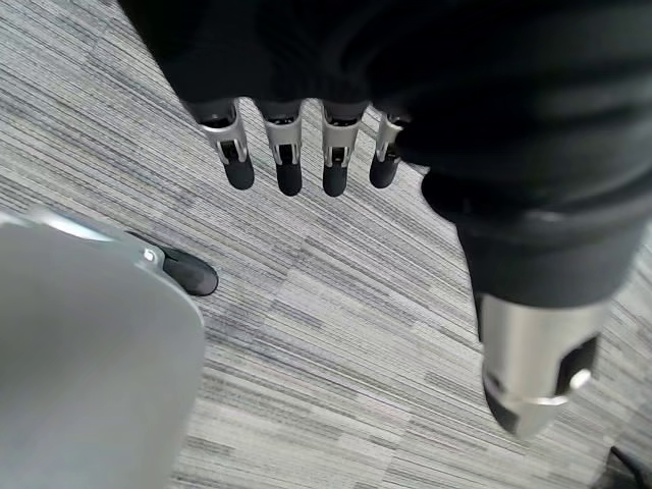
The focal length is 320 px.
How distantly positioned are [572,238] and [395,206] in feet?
2.131

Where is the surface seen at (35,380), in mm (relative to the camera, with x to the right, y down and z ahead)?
(-158, 63, 169)

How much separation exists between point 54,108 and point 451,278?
0.809m

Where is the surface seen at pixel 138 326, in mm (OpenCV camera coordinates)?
(-118, 39, 195)

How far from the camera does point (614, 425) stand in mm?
1052

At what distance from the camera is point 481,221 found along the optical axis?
5.9 centimetres

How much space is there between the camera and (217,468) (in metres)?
0.637

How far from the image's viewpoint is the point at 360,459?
0.743 m

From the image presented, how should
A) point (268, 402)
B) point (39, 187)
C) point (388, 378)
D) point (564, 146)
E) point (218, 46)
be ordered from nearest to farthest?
point (564, 146) → point (218, 46) → point (39, 187) → point (268, 402) → point (388, 378)

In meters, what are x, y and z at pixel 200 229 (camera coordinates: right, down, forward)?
(-0.236, -0.060, 0.570)

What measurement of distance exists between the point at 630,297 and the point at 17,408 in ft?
4.494

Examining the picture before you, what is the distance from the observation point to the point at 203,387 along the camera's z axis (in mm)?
609

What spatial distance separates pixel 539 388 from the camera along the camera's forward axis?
76 millimetres

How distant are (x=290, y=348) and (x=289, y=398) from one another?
10.9 cm

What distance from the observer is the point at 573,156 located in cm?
4.5

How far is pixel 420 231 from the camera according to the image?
71.2 cm

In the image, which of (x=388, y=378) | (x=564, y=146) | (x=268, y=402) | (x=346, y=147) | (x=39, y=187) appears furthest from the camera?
(x=388, y=378)

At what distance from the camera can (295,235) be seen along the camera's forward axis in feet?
2.049

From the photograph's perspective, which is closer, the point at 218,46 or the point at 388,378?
the point at 218,46

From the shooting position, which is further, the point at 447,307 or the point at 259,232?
the point at 447,307

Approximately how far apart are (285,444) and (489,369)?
70.8 centimetres

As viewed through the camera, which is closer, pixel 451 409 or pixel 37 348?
pixel 37 348

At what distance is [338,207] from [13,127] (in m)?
0.529
